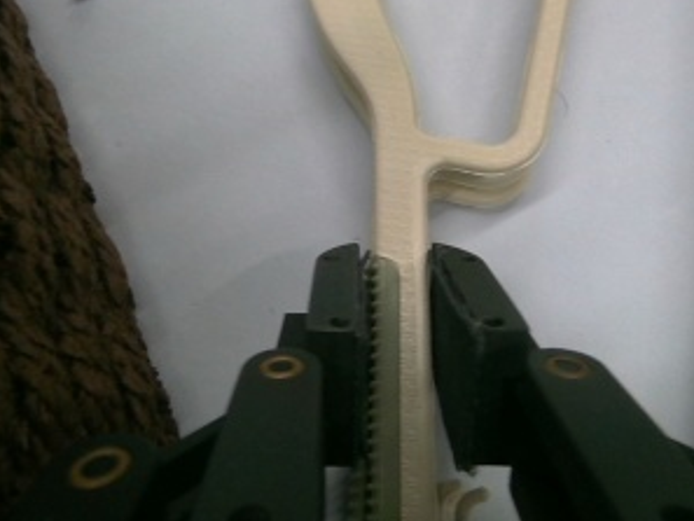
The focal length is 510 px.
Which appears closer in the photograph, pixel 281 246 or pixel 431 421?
pixel 431 421

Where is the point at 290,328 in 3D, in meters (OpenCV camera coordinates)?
(-0.009, 0.011, 0.082)

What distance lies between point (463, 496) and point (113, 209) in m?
0.106

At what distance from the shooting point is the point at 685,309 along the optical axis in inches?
4.23

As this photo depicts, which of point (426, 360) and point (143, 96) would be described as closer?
point (426, 360)

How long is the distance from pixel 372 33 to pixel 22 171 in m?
0.075

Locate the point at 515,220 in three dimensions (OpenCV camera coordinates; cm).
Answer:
(3.9, -0.9, 11.7)

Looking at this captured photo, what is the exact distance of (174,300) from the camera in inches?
4.76

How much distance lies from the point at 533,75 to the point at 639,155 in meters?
0.031

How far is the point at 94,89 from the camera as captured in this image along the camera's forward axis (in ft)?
0.471

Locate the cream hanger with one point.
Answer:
[398,169]

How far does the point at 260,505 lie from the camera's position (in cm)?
4.7

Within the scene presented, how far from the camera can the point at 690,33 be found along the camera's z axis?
12.8 centimetres

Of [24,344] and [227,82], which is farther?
[227,82]

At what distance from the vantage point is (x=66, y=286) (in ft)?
0.290

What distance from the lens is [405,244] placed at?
0.094 metres

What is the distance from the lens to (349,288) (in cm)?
8.3

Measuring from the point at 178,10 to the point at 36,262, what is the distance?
100 mm
